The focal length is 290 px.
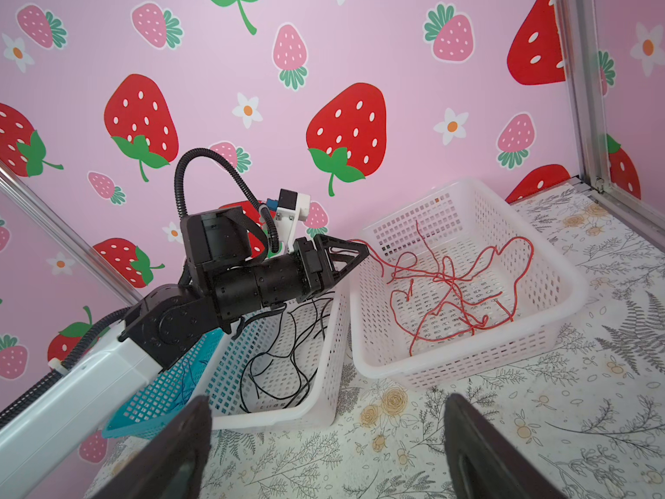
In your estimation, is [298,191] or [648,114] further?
[298,191]

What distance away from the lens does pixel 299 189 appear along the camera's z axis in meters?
0.679

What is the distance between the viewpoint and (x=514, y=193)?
2.036 feet

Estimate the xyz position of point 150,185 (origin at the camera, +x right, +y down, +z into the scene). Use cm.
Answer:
(-45.6, -15.0, 71.9)

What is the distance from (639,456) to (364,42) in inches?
24.19

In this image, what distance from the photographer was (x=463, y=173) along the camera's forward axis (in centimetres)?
61.1

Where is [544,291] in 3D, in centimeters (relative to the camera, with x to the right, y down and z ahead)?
(26.0, 4.8, 36.3)

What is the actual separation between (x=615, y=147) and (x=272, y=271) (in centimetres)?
60.6

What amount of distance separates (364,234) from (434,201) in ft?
0.501

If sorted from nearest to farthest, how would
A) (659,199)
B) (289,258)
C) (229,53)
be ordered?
(289,258)
(659,199)
(229,53)

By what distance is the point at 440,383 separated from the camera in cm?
39.4

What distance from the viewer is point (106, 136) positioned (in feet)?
2.176

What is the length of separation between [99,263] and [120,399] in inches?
29.64

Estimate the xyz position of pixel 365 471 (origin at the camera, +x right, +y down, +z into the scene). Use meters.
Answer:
(0.042, 0.263, 0.371)

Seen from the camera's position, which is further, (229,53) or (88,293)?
(88,293)

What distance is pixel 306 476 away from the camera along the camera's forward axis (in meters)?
0.405

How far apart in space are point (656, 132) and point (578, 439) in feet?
1.315

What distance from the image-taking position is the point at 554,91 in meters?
0.519

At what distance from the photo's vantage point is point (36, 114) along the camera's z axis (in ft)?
2.136

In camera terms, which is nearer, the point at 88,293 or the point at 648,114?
the point at 648,114

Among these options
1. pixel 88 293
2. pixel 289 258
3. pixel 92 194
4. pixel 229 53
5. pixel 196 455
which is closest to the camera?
pixel 196 455

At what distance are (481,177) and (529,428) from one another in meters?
0.447

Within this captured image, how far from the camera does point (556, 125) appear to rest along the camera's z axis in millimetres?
546
